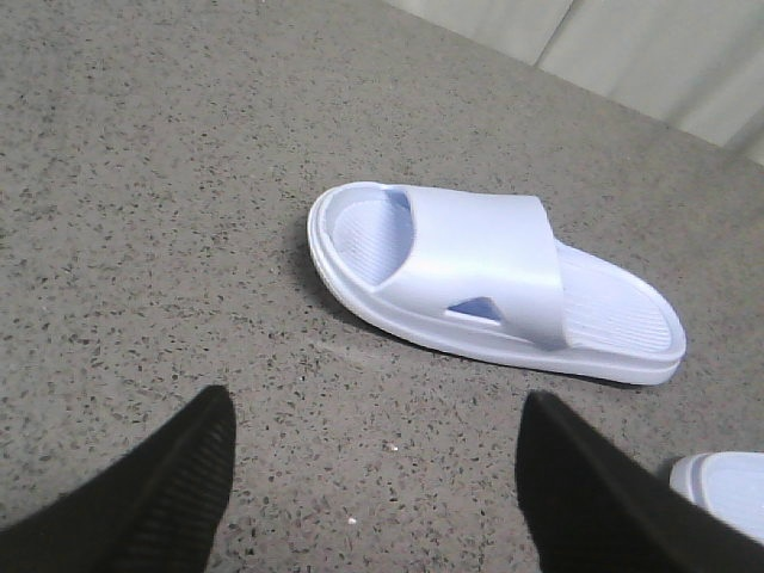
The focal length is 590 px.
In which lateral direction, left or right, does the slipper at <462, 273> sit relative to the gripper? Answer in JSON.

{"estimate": "right"}

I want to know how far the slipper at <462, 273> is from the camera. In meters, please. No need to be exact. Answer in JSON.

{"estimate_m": 0.28}

